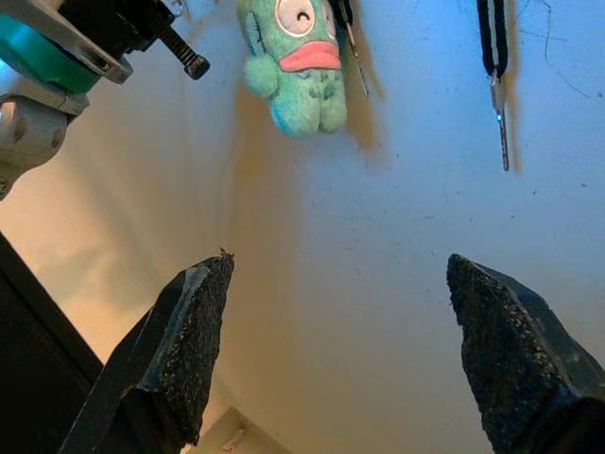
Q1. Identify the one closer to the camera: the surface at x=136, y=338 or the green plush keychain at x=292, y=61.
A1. surface at x=136, y=338

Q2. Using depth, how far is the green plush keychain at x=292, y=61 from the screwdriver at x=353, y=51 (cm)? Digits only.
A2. 4.2

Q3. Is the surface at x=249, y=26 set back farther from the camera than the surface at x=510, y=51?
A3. Yes.

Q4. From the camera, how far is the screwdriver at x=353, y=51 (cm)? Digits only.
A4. 23.1

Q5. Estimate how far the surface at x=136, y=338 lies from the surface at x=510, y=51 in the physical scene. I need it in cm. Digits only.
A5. 19.2

